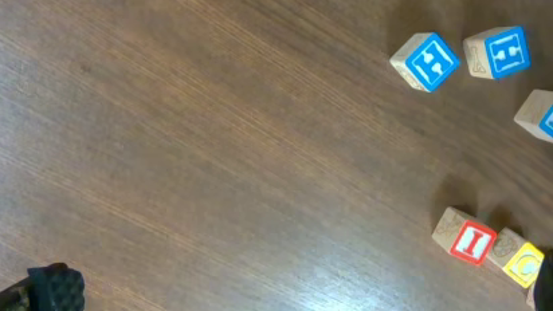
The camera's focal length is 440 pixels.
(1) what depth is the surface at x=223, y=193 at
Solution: Approx. 13.1 in.
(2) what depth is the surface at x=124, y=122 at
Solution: Approx. 12.3 in.
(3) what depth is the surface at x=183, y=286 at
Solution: Approx. 13.7 in.
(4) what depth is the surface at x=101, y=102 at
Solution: Approx. 12.1 in.
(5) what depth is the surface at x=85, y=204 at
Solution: Approx. 12.8 in.
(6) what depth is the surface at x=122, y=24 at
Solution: Approx. 11.7 in.
